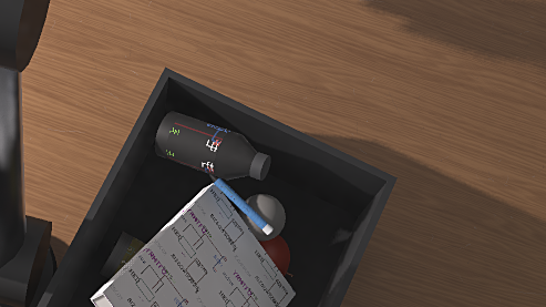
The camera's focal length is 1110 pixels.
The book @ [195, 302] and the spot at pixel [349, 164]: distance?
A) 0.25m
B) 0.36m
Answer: A
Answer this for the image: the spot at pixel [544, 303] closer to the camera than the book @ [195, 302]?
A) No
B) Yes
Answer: A
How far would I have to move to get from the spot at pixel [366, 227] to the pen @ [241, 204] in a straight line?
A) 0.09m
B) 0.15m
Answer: B
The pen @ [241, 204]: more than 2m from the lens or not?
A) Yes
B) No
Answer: B
